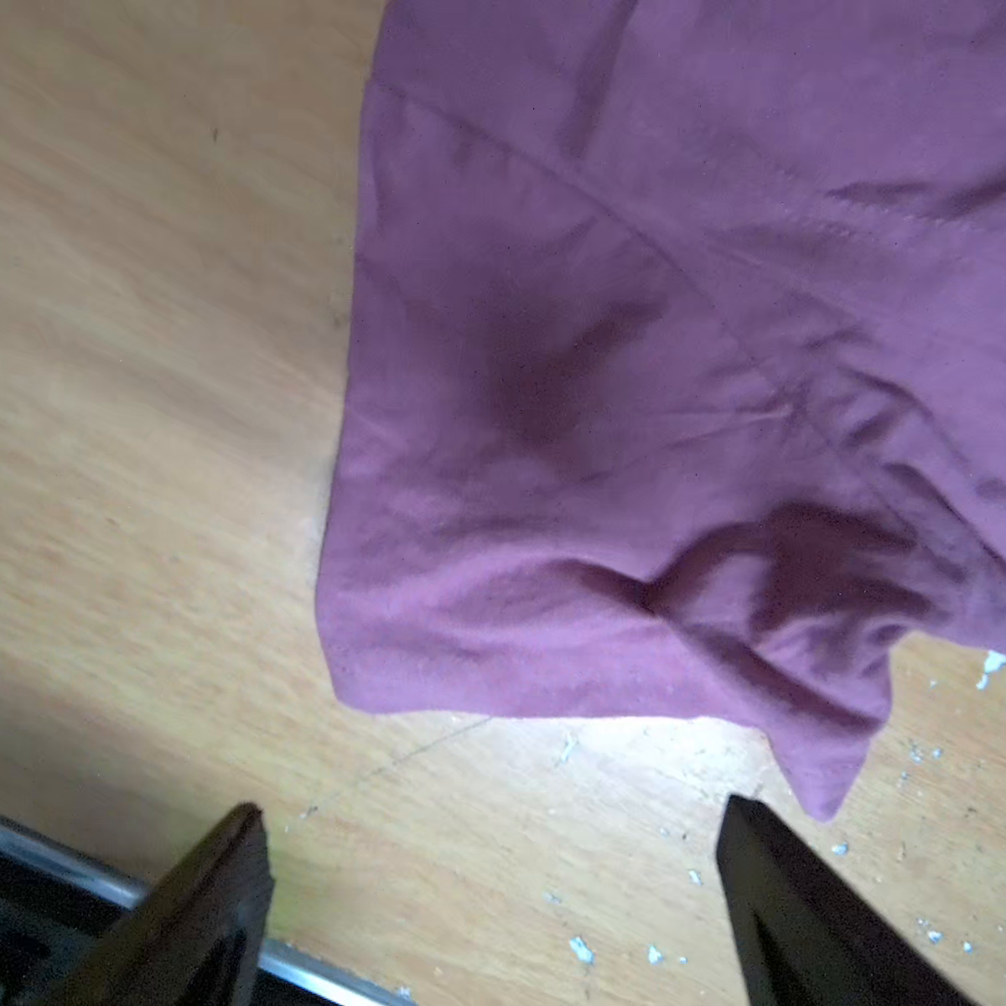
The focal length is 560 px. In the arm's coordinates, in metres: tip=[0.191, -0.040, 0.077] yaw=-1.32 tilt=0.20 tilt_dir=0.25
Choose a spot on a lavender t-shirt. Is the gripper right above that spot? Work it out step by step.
Lavender t-shirt: at (810, 340)
Where the gripper would land: (479, 621)
Gap right in the picture ≈ 0.083 m
Gap up in the picture ≈ 0.073 m
Picture right, in the arm's axes = (cos(yaw), sin(yaw)) = (cos(-1.32), sin(-1.32)) = (0.248, -0.969)
Picture up, in the arm's axes = (-sin(yaw), cos(yaw)) = (0.969, 0.248)
Move = gap right × picture right + gap up × picture up = 0.083 × (0.248, -0.969) + 0.073 × (0.969, 0.248) = (0.091, -0.062) m
Target = tip + move = (0.191, -0.040) + (0.091, -0.062) = (0.282, -0.102) m
Distance to move = √(0.091² + (-0.062)²) = 0.110 m
Lined up (within 0.02 m)? 0.110 ≥ 0.02, so no
